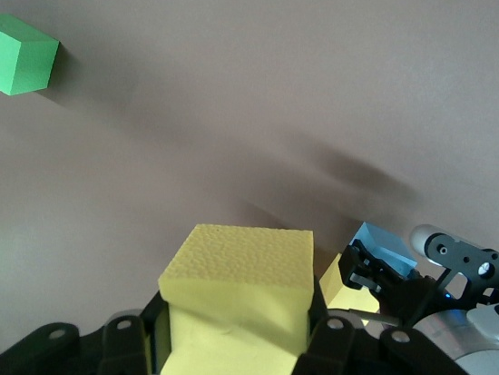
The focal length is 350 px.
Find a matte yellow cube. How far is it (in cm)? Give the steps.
Location: (239, 291)
Opposite edges: (168, 305), (310, 305)
Apparent size = 310 − 168 = 142 px
Real size ≈ 5.3 cm
Depth = focal length × real size ÷ apparent size = 350 × 5.3 ÷ 142 = 13.1 cm
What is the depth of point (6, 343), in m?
0.590
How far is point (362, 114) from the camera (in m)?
0.419
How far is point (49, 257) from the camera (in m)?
0.518
